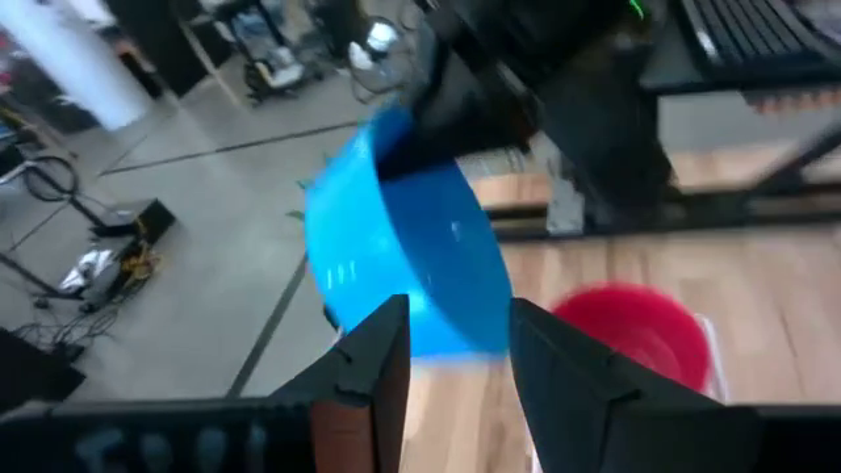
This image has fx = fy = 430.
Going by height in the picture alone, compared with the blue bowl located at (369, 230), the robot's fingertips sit lower.
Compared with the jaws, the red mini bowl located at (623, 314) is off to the right.
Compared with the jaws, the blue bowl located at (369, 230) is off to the left.
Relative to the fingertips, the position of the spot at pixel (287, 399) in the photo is lower.
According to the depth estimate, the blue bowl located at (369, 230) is 6.3 inches from the camera.
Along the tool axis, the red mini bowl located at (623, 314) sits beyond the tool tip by 8.5 inches.
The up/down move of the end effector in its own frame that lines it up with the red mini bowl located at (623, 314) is 4.9 inches down.
